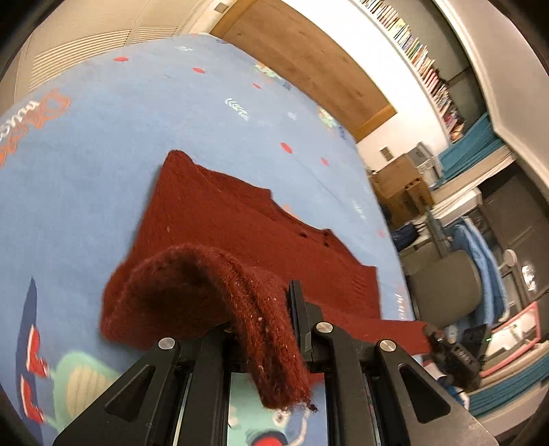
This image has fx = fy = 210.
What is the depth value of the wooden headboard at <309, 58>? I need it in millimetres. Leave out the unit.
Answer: 1203
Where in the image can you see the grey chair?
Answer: <443, 292>
